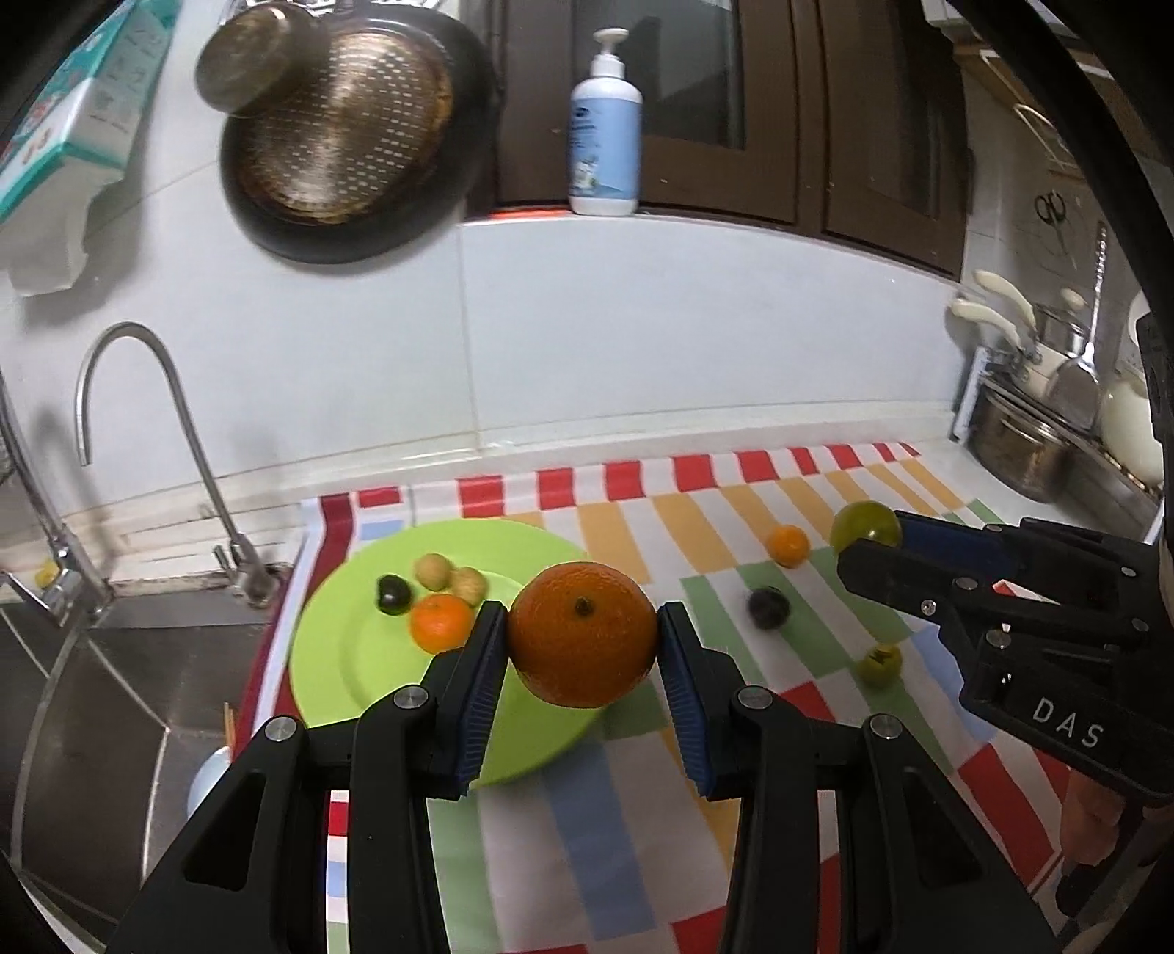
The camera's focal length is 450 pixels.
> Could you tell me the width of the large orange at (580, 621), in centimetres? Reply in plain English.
Somewhere near 3.5 centimeters.
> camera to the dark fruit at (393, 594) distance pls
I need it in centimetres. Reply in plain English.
Around 28.0 centimeters.
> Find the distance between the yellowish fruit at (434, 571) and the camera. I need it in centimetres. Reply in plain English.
Close to 30.1 centimeters.
